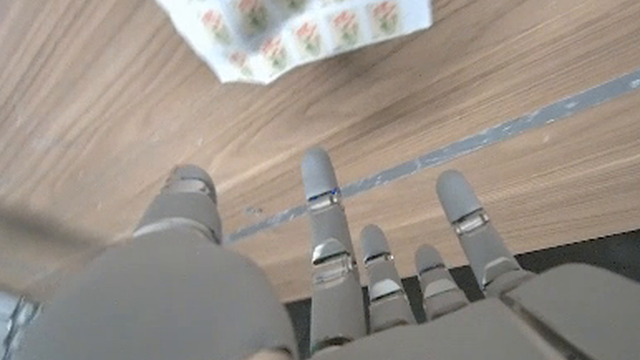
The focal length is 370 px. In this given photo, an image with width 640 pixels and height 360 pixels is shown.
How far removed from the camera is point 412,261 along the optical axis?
55.1cm

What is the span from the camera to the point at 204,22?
0.760 feet

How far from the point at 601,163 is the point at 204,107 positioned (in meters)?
0.339

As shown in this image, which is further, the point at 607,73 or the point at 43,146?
the point at 43,146

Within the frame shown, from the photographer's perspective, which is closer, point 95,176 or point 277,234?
point 95,176

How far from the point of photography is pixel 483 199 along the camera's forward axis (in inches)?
15.19

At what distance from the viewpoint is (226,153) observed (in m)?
0.336

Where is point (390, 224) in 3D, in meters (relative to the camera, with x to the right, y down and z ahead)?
(0.087, 0.052, 0.444)

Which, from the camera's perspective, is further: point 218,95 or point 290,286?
point 290,286

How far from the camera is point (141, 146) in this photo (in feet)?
1.103

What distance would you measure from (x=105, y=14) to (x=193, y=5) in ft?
0.172

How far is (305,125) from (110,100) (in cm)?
14.3

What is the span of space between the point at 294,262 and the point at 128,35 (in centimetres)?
38.8

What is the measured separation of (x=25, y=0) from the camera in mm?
227

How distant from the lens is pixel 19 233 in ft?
1.663

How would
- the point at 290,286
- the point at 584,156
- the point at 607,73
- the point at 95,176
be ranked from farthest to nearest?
the point at 290,286 > the point at 95,176 > the point at 584,156 > the point at 607,73

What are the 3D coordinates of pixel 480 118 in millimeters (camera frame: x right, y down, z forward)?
(122, -41, 284)

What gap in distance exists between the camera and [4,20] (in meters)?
0.239

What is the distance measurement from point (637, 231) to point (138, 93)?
0.555 meters

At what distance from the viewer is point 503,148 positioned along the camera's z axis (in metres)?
0.313

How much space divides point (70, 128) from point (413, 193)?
310 mm

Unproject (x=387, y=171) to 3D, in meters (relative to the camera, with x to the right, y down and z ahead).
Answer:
(0.064, -0.005, 0.349)

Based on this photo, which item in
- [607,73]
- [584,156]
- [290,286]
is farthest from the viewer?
[290,286]
